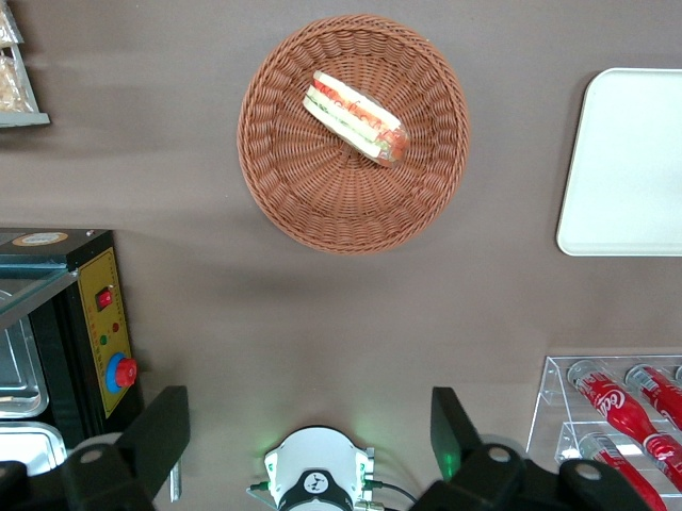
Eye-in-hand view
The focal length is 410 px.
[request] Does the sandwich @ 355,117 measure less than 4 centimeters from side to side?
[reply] No.
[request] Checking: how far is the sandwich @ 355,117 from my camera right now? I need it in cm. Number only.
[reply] 47
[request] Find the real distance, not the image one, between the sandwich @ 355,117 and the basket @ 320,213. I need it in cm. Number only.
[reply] 17
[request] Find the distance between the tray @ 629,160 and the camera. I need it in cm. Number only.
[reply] 60
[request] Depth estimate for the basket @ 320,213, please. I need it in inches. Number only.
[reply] 23
